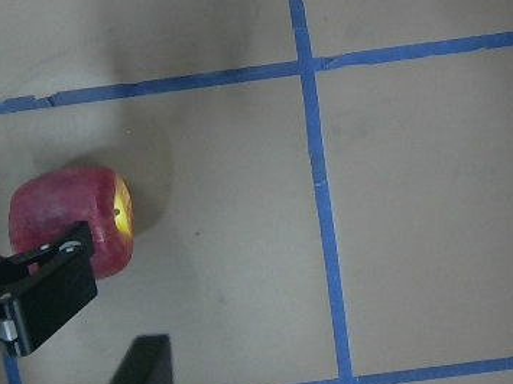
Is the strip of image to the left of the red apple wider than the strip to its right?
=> no
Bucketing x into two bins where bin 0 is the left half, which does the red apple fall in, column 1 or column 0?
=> column 0
